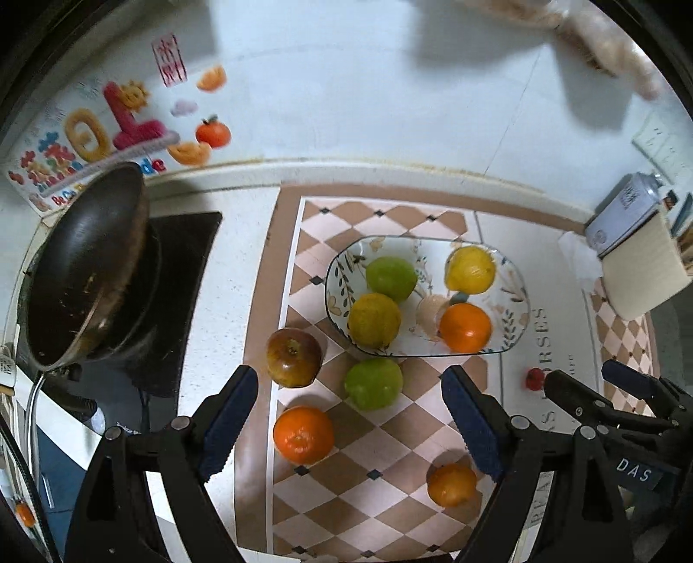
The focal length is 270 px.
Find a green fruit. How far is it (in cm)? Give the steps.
Position in the image: (391, 278)
Endpoints: (367, 265), (414, 287)
Apparent span = sqrt((414 - 367)^2 + (287 - 265)^2) = 52 px
Physical span: about 5.9 cm
Distance = focal length * physical span / apparent span = 270 * 5.9 / 52 = 30.6 cm
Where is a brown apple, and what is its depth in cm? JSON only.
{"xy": [295, 357], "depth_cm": 25.2}
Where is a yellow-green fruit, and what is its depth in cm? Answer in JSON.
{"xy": [375, 321], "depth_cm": 26.0}
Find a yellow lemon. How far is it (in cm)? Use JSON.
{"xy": [471, 270], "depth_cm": 29.0}
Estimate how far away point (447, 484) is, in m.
0.21
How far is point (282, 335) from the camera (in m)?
0.26
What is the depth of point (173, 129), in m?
0.29
